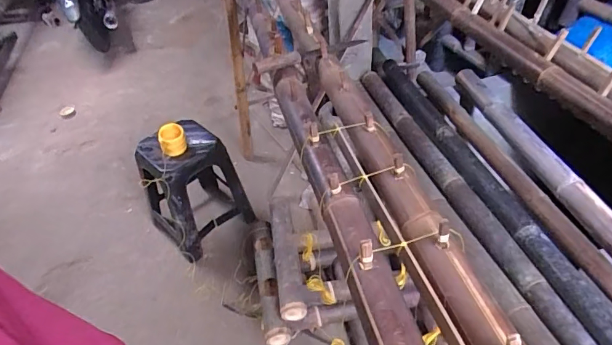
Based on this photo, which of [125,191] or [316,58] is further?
[125,191]

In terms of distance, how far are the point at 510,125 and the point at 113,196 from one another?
6.051ft

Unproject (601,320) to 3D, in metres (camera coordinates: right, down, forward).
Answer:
(0.678, 0.338, 1.004)

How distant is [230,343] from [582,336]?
43.99 inches

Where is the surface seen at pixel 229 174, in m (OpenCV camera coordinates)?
(-0.311, 0.006, 1.793)

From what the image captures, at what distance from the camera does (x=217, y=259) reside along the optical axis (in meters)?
1.95

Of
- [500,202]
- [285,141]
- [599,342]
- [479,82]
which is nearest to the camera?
[599,342]

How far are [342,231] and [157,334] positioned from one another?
1.25 metres

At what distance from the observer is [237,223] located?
6.474ft

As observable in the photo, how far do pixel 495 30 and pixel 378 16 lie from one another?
1.31 metres

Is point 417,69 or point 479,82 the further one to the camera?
point 417,69

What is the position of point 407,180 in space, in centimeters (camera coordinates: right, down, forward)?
(17.9, 1.4, 77.3)

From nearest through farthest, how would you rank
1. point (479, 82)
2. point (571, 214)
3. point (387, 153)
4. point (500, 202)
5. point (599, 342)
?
point (387, 153) < point (599, 342) < point (500, 202) < point (571, 214) < point (479, 82)

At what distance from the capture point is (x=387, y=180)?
0.79 metres

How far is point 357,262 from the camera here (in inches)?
25.65

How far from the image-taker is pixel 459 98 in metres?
2.10

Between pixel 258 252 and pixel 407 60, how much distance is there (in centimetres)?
140.1

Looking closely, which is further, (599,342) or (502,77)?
(502,77)

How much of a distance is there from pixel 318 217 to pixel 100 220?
1.04 metres

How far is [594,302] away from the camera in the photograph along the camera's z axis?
1031 millimetres

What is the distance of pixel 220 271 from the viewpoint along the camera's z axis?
1.85 m

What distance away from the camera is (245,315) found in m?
1.67

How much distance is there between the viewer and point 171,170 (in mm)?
1637
